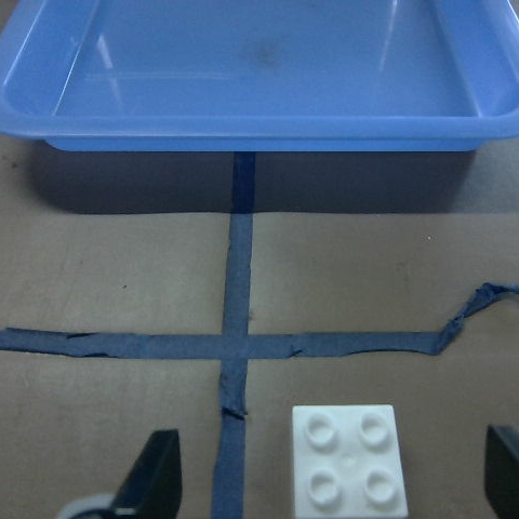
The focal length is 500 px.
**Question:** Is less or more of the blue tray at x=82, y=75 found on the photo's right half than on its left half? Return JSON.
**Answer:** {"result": "less"}

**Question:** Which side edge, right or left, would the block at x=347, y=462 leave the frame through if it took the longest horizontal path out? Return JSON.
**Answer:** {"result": "left"}

